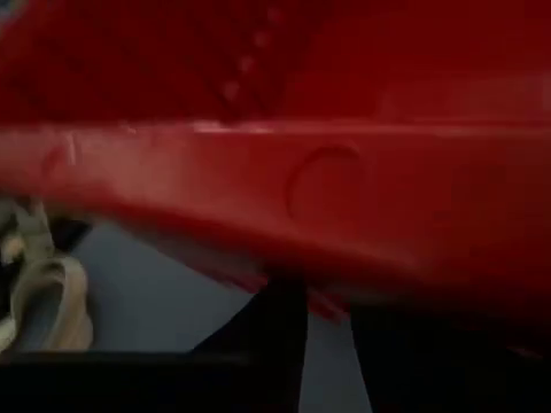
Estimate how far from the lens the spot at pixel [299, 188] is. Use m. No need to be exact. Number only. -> 0.07
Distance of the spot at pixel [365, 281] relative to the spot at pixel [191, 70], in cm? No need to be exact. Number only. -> 22
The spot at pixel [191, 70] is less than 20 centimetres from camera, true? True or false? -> false
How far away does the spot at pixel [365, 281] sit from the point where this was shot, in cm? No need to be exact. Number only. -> 6
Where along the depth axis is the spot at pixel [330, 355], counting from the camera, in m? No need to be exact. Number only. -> 0.27
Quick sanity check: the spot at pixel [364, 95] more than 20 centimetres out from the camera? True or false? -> true
